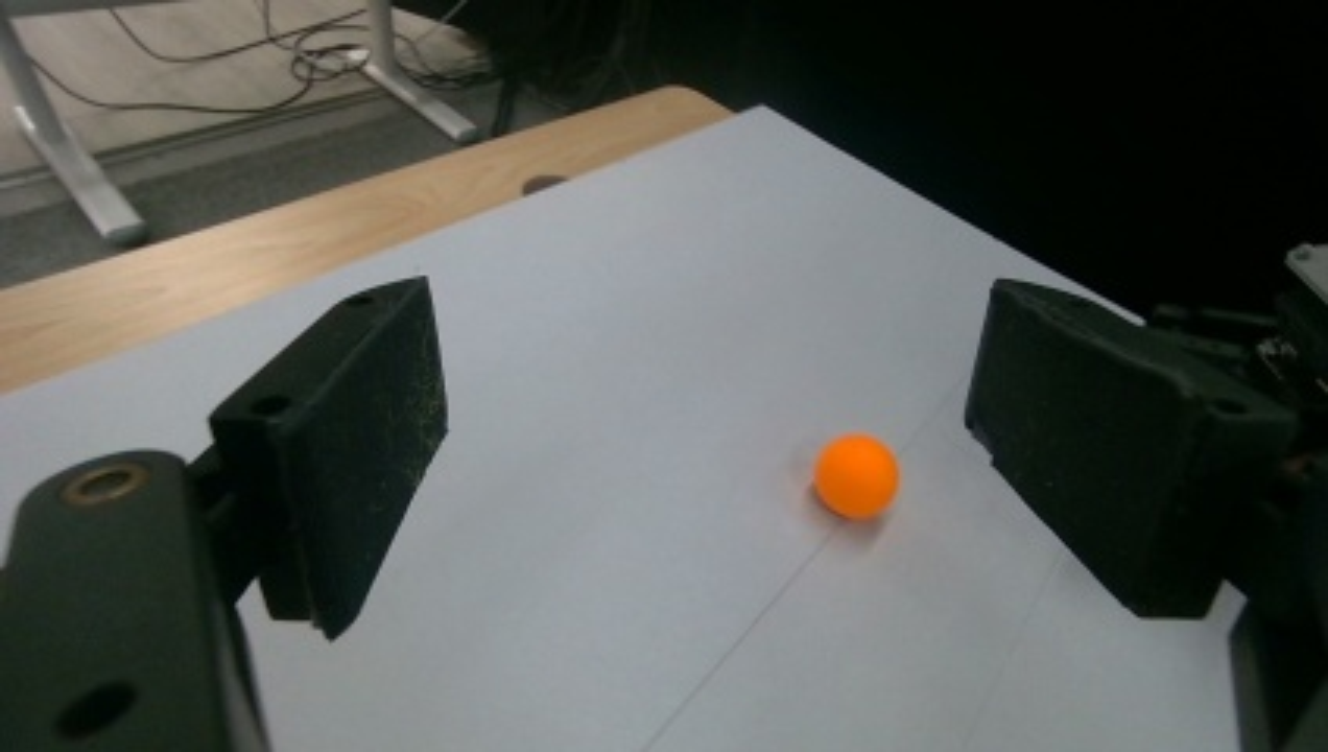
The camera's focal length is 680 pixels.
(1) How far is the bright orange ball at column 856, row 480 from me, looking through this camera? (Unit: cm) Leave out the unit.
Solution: 31.7
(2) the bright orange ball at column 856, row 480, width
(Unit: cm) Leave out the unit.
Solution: 3.8
